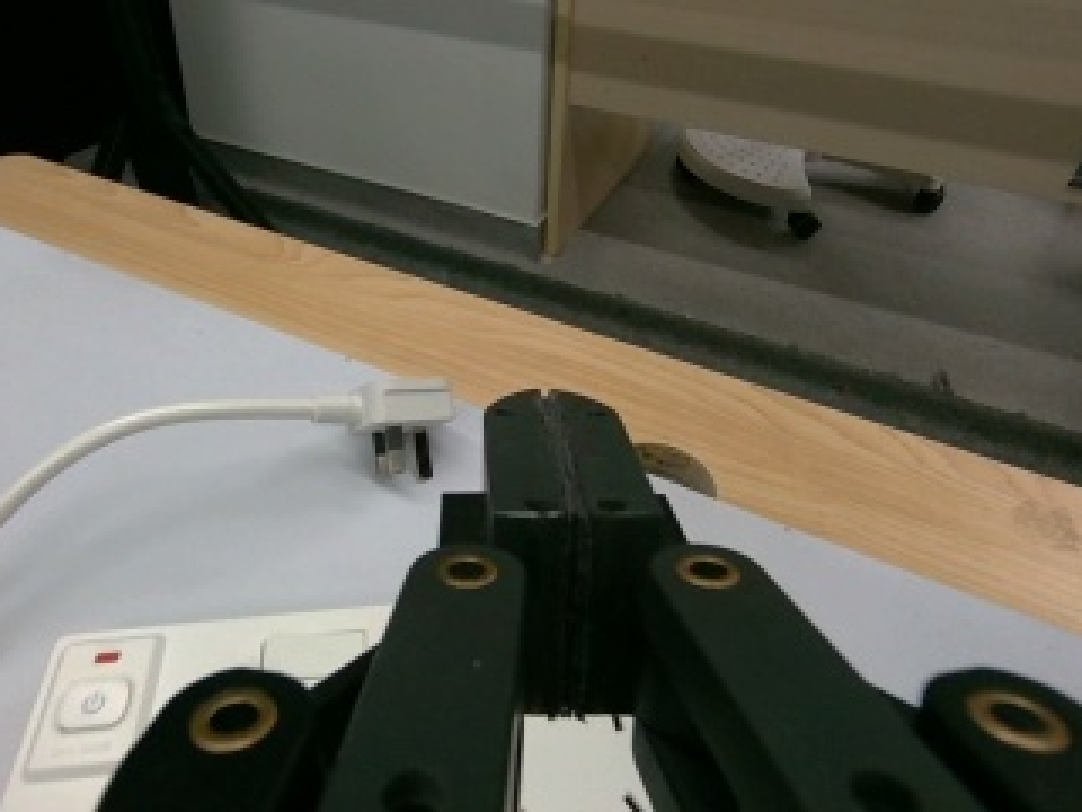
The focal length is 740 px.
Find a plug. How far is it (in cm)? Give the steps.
Position in the image: (407, 404)
Opposite edges: (402, 380), (402, 468)
Size in pixels = 468 − 380 = 88 px
Real size ≈ 3.4 cm
Depth = focal length × real size / size in pixels = 740 × 3.4 / 88 = 28.6 cm
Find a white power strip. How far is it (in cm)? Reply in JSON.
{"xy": [116, 671], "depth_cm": 20.5}
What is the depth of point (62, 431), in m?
0.31
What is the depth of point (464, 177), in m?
1.54
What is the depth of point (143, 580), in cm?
25.6
